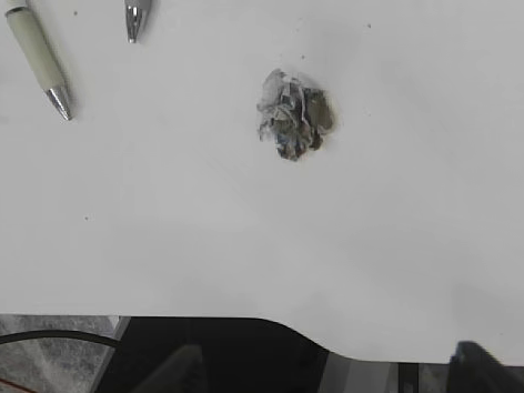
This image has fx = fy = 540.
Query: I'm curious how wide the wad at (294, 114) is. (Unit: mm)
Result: Somewhere near 37 millimetres.
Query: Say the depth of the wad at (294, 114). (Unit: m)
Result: The wad at (294, 114) sits about 0.245 metres away.
